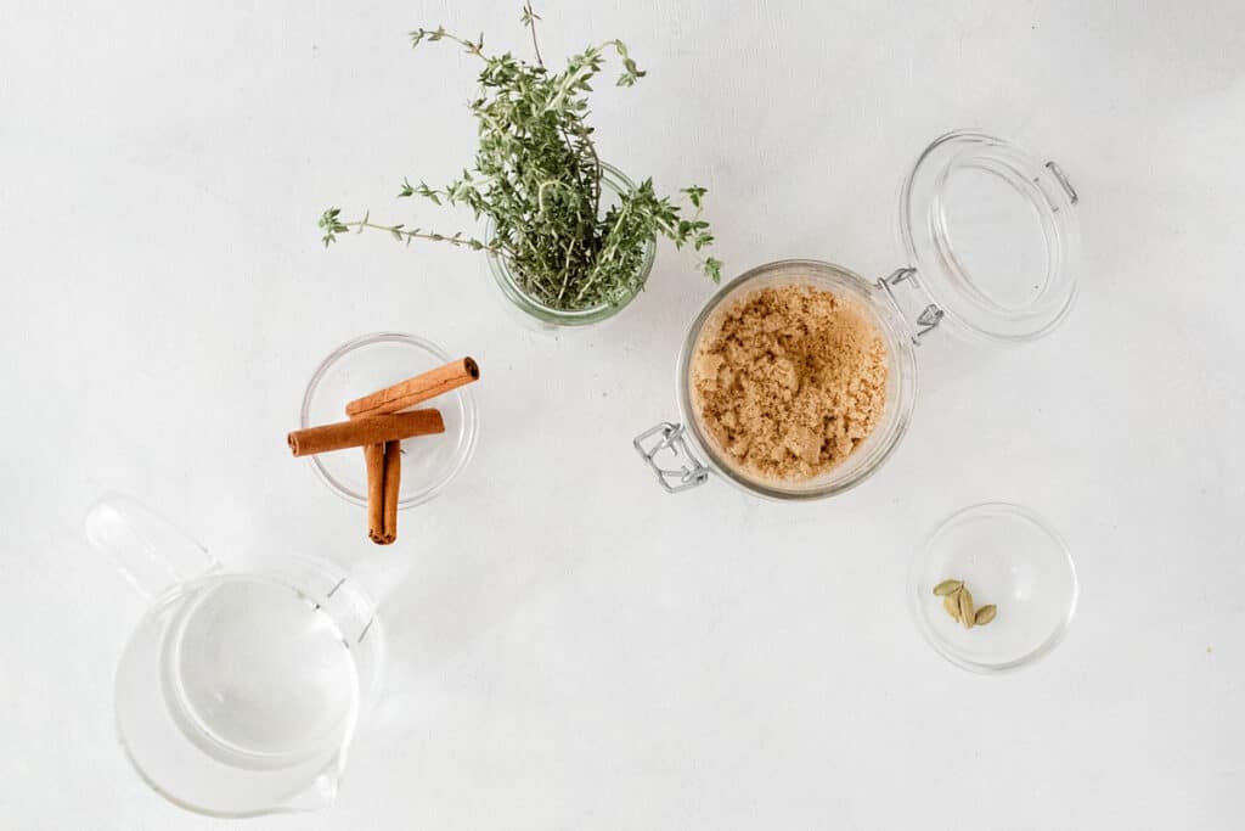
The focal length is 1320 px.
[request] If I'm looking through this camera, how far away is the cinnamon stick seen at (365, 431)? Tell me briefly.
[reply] About 22.7 inches.
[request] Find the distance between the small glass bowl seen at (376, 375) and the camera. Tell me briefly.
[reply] 24.2 inches.
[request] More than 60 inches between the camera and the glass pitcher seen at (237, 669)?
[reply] No.
